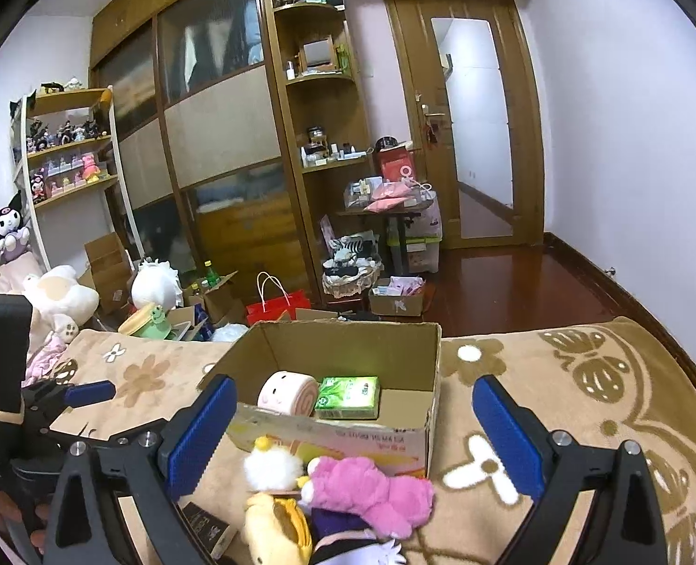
pixel of the pink roll plush = <287, 392>
distance between the surface at <116, 306> and the cardboard box at pixel <418, 448> (centimeters) = 137.6
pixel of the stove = can't see any stove
the surface at <277, 131> to the surface at <183, 242> dist (centimeters) = 93.3
